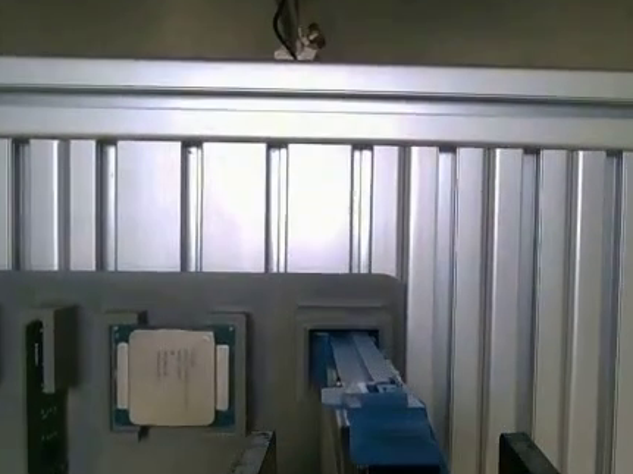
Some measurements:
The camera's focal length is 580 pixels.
Need depth of point (589, 294) from the camera. Tell me briefly.
=> Measured from the camera, point (589, 294) is 10.5 inches away.
Looking at this photo, what's the depth of point (533, 150)? Tell me briefly.
=> The range from the camera to point (533, 150) is 10.7 inches.
depth from camera for point (102, 97)
Use a full sentence.
=> The distance from the camera to point (102, 97) comes out to 10.8 inches.
What's the straight distance from point (472, 467) over to point (589, 294)? Use a full sentence.
=> A string stretched from point (472, 467) to point (589, 294) would measure 3.9 inches.
How far into the scene is point (281, 216), counting from the camera? Use a full sentence.
=> Relative to the camera, point (281, 216) sits at a depth of 10.7 inches.
What's the camera depth reading for point (510, 121)? Tell me briefly.
=> Judging by eye, point (510, 121) is 10.6 inches from the camera.
